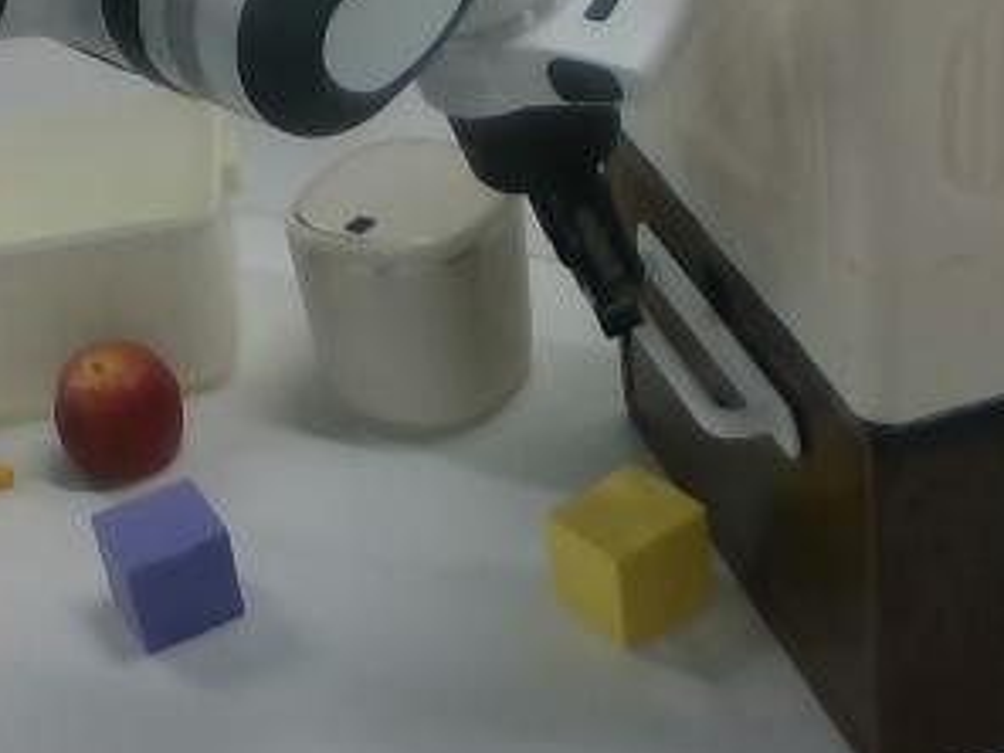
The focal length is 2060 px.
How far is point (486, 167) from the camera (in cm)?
92.0
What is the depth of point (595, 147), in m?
0.915
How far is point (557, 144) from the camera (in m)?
0.902
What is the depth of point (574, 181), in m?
0.918
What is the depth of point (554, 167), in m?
0.911
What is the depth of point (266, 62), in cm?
76.6
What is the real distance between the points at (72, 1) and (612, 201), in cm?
27.0
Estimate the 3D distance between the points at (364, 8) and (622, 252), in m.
0.215
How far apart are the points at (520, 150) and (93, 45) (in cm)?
19.0
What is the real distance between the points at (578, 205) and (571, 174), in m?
0.018
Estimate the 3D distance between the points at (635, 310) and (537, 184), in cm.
13.0
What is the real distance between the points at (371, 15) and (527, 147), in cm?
14.8
